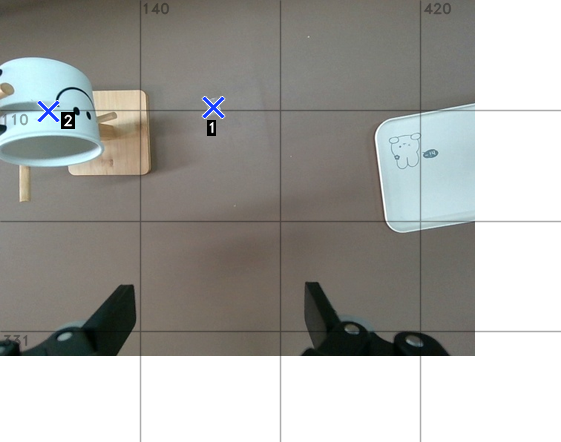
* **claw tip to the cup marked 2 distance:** 9 inches
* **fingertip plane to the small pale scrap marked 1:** 16 inches
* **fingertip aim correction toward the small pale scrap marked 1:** 2 inches left, 7 inches up
